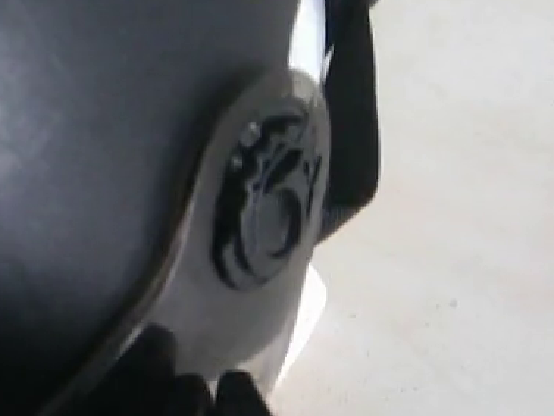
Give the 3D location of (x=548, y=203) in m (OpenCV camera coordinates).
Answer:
(0.156, -0.002, 0.438)

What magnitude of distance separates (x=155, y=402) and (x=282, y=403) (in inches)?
12.32

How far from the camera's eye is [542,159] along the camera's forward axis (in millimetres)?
449

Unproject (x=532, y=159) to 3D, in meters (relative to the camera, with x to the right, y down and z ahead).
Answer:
(0.151, -0.028, 0.450)

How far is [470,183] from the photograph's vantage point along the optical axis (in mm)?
449

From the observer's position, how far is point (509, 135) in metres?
0.457

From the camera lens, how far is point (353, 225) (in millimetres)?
448

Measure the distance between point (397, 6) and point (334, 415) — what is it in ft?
0.894

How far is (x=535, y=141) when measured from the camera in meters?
0.453

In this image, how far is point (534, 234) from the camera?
1.418ft

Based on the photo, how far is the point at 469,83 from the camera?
47.4 cm

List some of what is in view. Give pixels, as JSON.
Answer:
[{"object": "visor pivot", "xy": [259, 212]}]

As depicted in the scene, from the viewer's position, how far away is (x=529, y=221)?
0.436 meters
